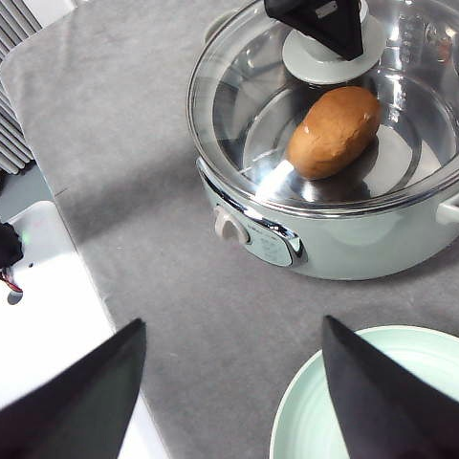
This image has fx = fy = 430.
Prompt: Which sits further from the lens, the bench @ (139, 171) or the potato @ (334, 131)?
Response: The bench

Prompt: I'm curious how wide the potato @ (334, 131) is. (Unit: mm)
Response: Approx. 59 mm

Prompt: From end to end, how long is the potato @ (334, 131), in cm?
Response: Approx. 8.8 cm

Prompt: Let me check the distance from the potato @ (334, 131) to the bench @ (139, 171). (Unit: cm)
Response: Approx. 25.5 cm

